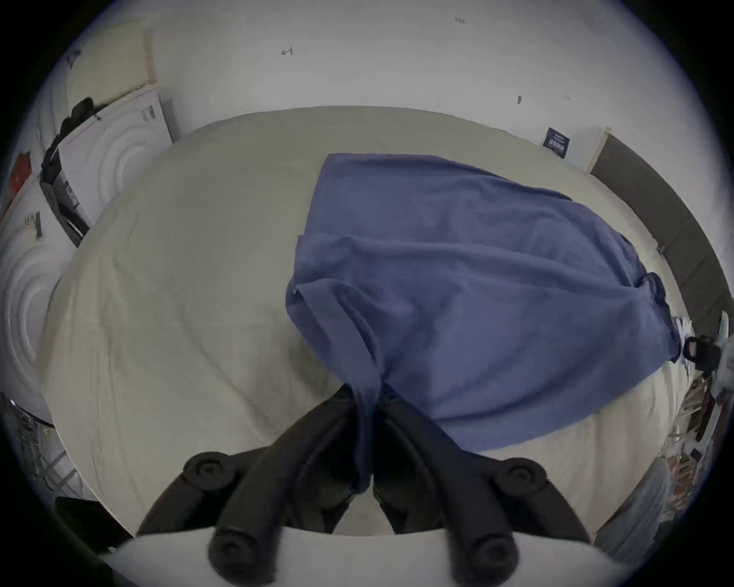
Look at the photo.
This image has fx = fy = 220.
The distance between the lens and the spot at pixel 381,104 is 65.4 cm.
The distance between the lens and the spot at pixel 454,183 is 23.2 cm.
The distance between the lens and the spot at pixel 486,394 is 13.7 cm.
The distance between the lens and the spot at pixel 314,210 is 20.3 cm.
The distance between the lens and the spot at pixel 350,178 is 23.2 cm.
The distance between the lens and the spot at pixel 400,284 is 16.6 cm.
